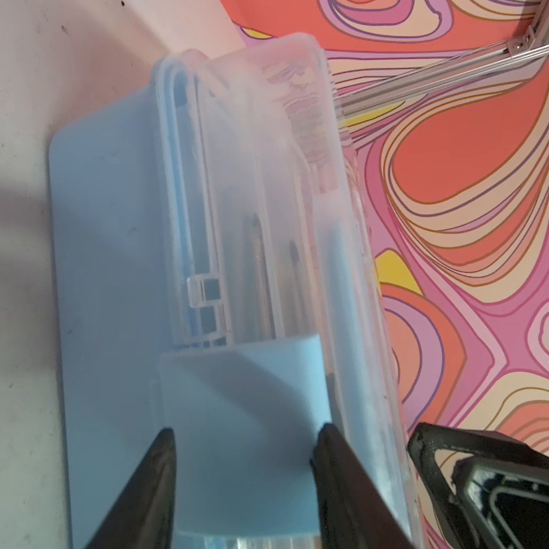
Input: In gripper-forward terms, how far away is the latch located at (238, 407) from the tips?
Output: Estimated 0.3 in.
